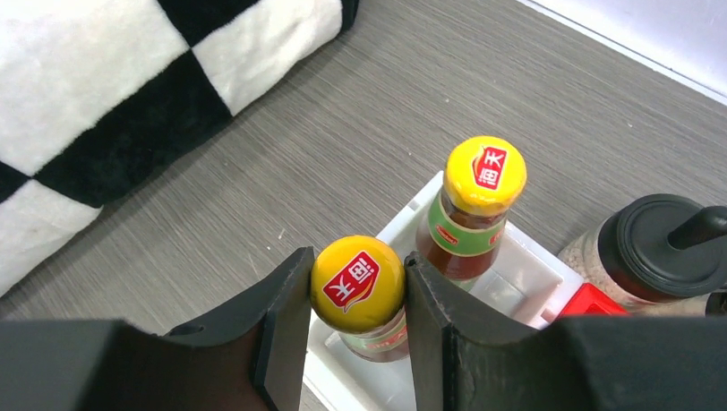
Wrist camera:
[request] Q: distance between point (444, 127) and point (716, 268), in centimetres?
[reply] I'd say 23.8 cm.
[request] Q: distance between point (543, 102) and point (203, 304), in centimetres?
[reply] I'd say 37.8 cm.
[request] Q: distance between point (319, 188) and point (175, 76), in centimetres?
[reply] I'd say 15.3 cm.
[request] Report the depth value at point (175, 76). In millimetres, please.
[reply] It's roughly 308 mm from the lens.
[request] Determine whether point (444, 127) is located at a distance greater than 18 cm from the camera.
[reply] Yes.
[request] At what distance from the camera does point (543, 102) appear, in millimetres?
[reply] Close to 385 mm.
